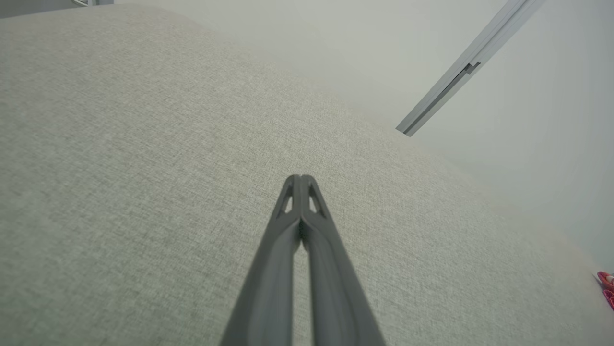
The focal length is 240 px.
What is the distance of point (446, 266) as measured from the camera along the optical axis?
0.220 metres

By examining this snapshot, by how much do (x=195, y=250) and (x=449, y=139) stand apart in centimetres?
79.4

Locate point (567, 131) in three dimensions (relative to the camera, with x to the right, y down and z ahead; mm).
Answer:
(730, -94, 632)

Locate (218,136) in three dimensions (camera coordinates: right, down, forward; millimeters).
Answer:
(-79, -26, 210)

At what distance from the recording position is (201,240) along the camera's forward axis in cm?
14.7

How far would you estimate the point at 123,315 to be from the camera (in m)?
0.111

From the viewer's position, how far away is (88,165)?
148 millimetres

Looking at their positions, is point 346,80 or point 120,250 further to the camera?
point 346,80

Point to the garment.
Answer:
[607, 283]

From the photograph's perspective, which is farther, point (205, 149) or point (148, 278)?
point (205, 149)

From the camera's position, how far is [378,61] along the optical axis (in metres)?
0.637

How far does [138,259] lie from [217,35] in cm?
35.5

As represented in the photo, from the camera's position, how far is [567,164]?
2.234 feet

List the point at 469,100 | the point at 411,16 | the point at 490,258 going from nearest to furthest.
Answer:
the point at 490,258, the point at 411,16, the point at 469,100

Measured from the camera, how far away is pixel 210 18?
681 mm

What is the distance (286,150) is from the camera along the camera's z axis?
9.28 inches

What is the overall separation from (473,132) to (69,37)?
0.881 m

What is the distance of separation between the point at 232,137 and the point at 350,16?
53.9cm
